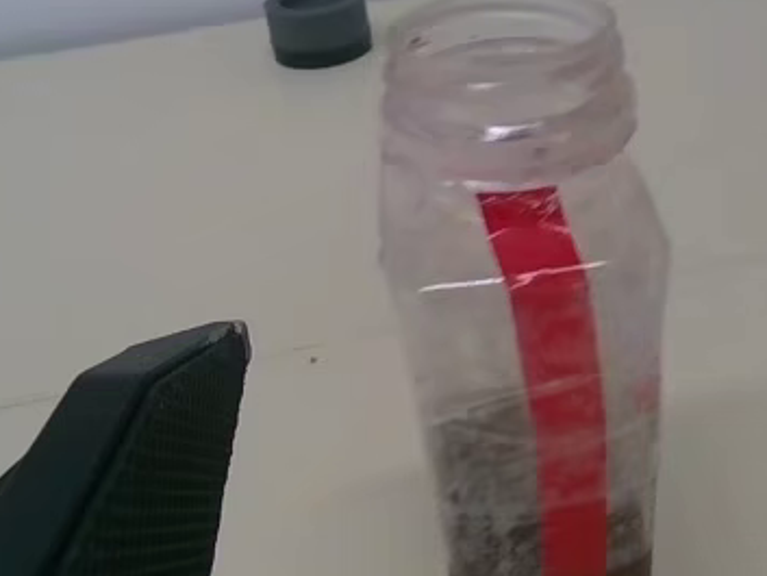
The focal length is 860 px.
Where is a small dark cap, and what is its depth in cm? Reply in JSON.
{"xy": [320, 24], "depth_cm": 52.1}
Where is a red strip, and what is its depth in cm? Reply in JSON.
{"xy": [526, 227], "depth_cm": 14.1}
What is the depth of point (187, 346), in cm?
8.8
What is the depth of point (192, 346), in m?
0.088
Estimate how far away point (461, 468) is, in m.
0.149
